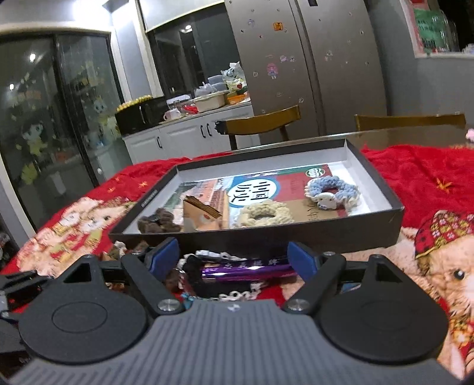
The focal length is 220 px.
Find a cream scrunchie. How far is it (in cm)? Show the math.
Location: (269, 207)
Opposite edges: (238, 215), (289, 210)
Size in the image = √((289 − 238)² + (215 − 210)²) = 51 px
True size ≈ 5.7 cm
Depth = focal length × true size / size in the image = 220 × 5.7 / 51 = 24.6 cm
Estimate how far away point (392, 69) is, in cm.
99.5
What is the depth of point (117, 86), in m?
2.105
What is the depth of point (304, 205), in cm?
26.1
